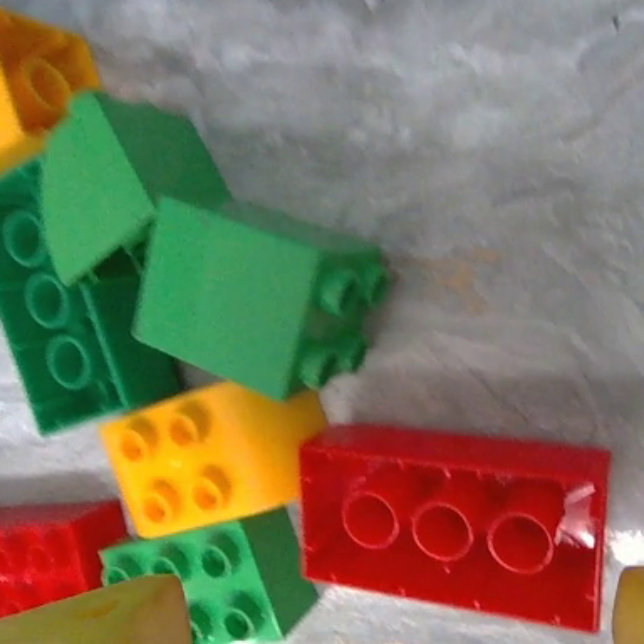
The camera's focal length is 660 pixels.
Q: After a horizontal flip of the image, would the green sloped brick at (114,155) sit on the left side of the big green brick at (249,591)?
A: No
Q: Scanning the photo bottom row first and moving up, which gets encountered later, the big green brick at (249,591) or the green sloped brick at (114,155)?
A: The green sloped brick
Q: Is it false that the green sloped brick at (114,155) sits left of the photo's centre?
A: No
